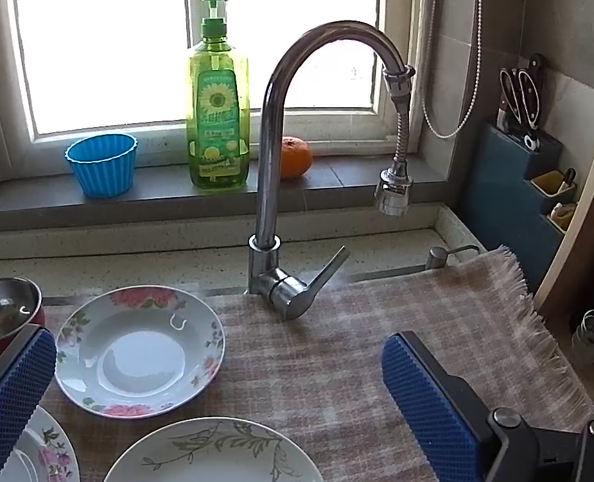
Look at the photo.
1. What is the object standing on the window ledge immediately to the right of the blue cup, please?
It is a green pump bottle with a flower on its label.
2. I want to know how far the checked cloth @ (343, 377) is from the camera.
Approx. 400 mm
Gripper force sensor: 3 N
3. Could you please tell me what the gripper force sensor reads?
3 N
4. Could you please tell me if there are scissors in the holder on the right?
Yes, there are.
5. How far away from the viewer does the spot at (445, 39) sit?
Approx. 583 mm
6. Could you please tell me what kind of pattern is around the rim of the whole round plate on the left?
Pink flowers with green leaves
